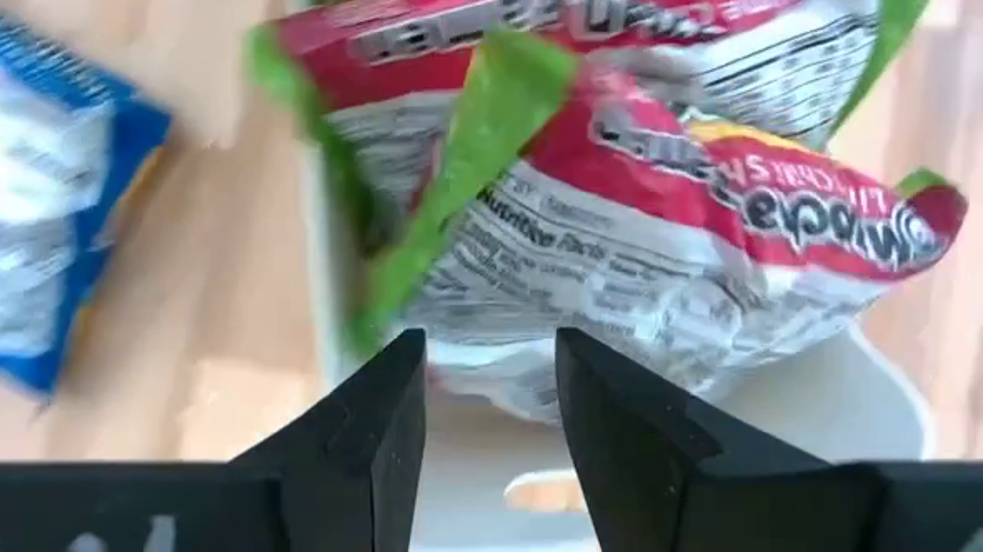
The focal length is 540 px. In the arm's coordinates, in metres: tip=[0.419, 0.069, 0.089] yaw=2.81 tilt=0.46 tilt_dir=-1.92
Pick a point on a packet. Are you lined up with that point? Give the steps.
Packet: at (40, 132)
Spot straight below the gripper: (484, 338)
Gap right in the image ≈ -0.132 m
Gap up in the image ≈ 0.059 m
Image right, in the arm's axes = (cos(yaw), sin(yaw)) = (cos(2.81), sin(2.81)) = (-0.946, 0.326)
Image up, in the arm's axes = (-sin(yaw), cos(yaw)) = (-0.326, -0.946)
Move = gap right × image right + gap up × image up = -0.132 × (-0.946, 0.326) + 0.059 × (-0.326, -0.946) = (0.106, -0.099) m
Target = tip + move = (0.419, 0.069) + (0.106, -0.099) = (0.525, -0.030) m
Distance to move = √(0.106² + (-0.099)²) = 0.145 m
Lined up (within 0.02 m)? 0.145 ≥ 0.02, so no
